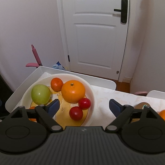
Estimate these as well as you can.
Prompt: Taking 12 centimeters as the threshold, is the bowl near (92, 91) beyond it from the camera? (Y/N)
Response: Y

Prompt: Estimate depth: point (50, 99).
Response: Roughly 25.4 centimeters.

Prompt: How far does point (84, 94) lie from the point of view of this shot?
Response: 23.0 centimeters.

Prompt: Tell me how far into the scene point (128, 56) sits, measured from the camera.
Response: Looks like 99.7 centimeters.

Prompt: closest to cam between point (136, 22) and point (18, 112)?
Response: I'd say point (18, 112).

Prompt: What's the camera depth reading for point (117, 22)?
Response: 78.2 centimeters from the camera.

